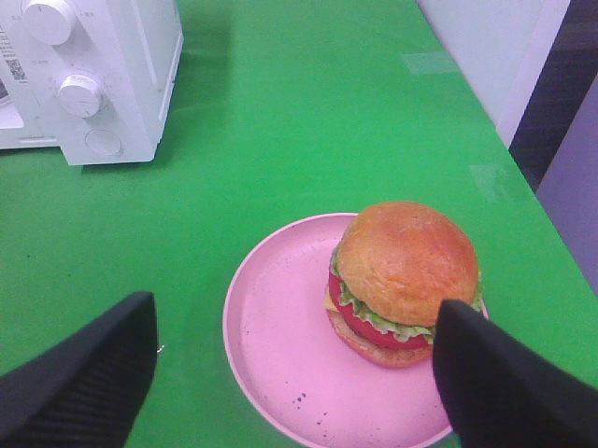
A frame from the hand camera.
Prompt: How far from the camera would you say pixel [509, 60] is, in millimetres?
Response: 538

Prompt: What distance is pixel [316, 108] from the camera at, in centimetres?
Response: 59.7

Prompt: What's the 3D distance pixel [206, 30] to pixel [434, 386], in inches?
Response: 24.8

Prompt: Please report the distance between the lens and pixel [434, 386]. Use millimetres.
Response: 340

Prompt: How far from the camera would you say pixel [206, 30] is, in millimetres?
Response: 749

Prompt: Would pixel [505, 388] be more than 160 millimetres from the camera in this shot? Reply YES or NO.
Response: NO

